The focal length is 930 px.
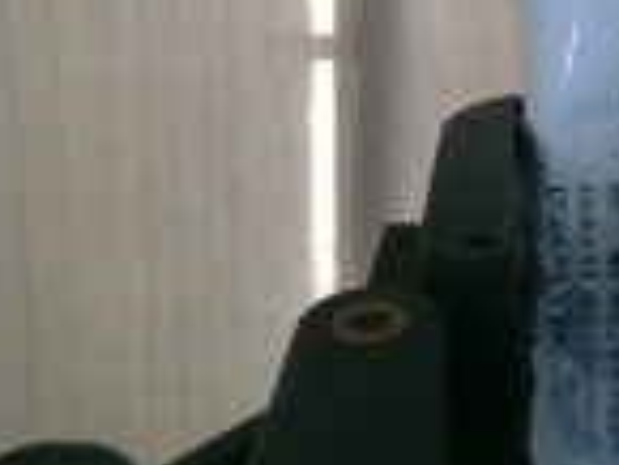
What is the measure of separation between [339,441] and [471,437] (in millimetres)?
22

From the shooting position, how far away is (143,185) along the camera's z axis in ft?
0.596

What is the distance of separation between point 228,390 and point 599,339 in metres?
0.108

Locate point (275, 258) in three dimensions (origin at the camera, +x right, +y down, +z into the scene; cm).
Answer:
(-0.5, 0.4, 18.0)

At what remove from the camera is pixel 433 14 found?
0.544 feet

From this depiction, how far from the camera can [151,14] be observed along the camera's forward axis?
6.93 inches

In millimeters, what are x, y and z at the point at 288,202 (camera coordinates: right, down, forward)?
(-3, -6, 177)

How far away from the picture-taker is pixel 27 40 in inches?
7.12

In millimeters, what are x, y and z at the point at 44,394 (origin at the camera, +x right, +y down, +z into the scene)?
(-47, 29, 191)

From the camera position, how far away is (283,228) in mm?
178

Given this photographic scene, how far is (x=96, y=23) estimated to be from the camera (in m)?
0.178

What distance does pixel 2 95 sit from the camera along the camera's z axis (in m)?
0.183

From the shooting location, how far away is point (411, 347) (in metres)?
0.071

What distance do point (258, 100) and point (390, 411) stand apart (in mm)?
117

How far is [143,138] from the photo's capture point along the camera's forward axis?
18.0 centimetres

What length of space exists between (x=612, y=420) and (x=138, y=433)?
0.392 ft

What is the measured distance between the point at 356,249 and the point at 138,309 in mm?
42

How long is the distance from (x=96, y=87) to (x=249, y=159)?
0.031 meters
